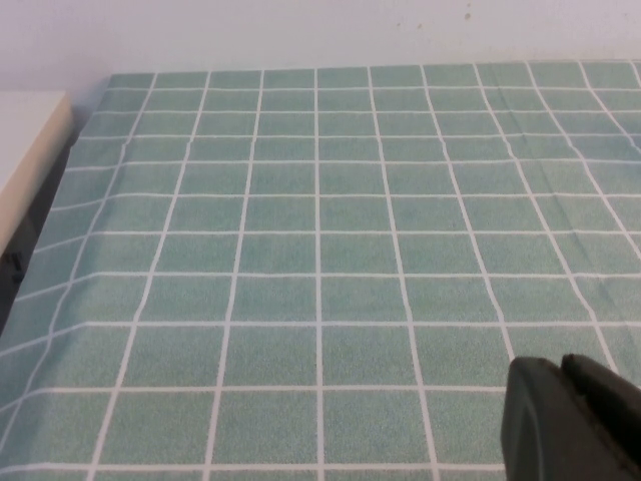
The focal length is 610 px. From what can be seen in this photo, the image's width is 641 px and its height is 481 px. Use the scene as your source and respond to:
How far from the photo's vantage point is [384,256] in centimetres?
37.6

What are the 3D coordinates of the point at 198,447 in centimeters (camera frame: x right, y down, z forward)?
(-5.6, 9.0, 27.6)

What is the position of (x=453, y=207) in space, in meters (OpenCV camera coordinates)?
(0.089, -0.027, 0.414)

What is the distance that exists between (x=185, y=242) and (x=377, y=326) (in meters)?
0.134

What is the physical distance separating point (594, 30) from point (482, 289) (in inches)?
13.41

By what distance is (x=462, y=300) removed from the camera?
13.70 inches

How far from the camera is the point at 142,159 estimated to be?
0.451 metres

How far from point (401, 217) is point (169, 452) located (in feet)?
0.689

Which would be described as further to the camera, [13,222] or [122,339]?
[13,222]

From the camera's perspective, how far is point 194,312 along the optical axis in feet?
1.103

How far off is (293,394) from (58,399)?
111mm

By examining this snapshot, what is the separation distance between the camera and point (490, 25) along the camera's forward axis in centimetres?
55.0

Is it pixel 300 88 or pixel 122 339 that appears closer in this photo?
pixel 122 339

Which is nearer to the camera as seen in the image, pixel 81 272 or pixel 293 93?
pixel 81 272

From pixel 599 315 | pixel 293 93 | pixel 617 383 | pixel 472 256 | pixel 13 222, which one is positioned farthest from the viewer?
pixel 293 93

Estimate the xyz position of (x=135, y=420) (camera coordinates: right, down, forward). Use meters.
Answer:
(-0.087, 0.080, 0.284)

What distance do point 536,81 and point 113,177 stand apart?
0.370 m

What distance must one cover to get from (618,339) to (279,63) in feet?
1.222

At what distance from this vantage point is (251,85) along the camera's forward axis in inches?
21.24

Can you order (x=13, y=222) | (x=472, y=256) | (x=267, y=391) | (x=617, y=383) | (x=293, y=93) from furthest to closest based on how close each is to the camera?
(x=293, y=93) → (x=13, y=222) → (x=472, y=256) → (x=267, y=391) → (x=617, y=383)

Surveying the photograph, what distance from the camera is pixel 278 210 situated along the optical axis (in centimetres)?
40.8

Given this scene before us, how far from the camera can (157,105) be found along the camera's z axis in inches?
20.14

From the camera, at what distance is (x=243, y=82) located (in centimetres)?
54.3
